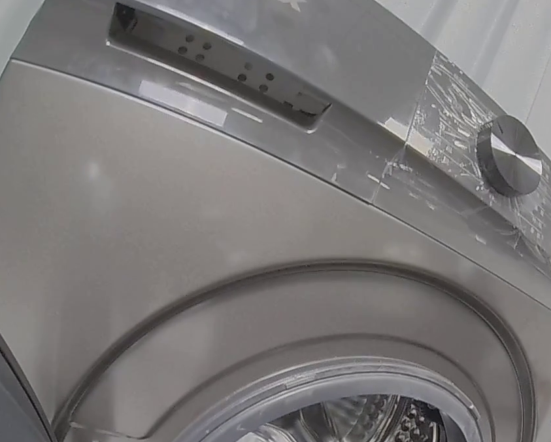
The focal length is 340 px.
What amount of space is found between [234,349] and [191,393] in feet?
0.120

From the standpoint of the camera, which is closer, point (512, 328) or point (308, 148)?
point (308, 148)

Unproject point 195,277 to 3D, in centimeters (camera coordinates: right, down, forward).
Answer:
(-4.2, 2.7, 18.3)

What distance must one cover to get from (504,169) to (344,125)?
11.0 cm

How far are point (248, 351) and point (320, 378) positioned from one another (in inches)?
1.87

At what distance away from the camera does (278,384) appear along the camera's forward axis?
0.191 meters

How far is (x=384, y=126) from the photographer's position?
0.613 feet

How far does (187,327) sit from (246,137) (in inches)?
4.05

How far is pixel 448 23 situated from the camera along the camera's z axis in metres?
0.803

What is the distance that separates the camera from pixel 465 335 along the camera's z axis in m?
0.222

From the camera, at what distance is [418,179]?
19.9 cm

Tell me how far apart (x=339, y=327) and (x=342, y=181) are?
8.9 cm

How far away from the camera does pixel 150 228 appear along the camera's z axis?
0.585ft

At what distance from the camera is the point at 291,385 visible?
0.191m

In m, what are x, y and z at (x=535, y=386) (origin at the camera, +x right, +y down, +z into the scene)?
(0.244, 0.151, 0.231)

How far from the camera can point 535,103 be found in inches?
34.08

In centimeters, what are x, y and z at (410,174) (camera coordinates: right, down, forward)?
(7.8, -3.1, 19.8)

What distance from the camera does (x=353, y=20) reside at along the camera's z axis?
0.195m

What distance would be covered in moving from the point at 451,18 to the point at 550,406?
951mm

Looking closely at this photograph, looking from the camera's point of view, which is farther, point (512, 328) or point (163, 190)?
point (512, 328)
